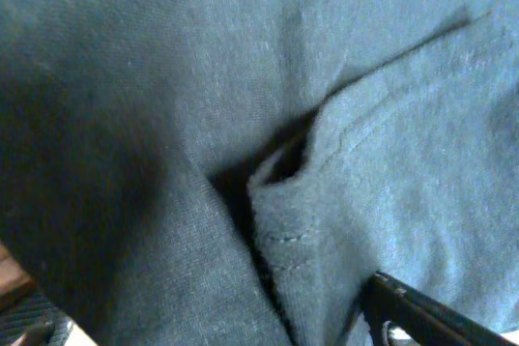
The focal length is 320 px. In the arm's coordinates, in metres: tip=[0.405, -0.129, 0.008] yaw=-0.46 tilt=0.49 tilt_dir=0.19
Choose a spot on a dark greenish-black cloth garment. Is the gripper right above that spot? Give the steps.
Dark greenish-black cloth garment: at (213, 153)
Where the gripper would land: (218, 283)
Gap right in the image ≈ 0.001 m
Gap up in the image ≈ 0.038 m
Image right, in the arm's axes = (cos(yaw), sin(yaw)) = (cos(-0.46), sin(-0.46)) = (0.896, -0.444)
Image up, in the arm's axes = (-sin(yaw), cos(yaw)) = (0.444, 0.896)
Move = gap right × image right + gap up × image up = 0.001 × (0.896, -0.444) + 0.038 × (0.444, 0.896) = (0.018, 0.034) m
Goal = tip + move = (0.405, -0.129) + (0.018, 0.034) = (0.423, -0.095) m
Distance to move = √(0.018² + 0.034²) = 0.038 m
Lined up (within 0.02 m)? 0.038 ≥ 0.02, so no
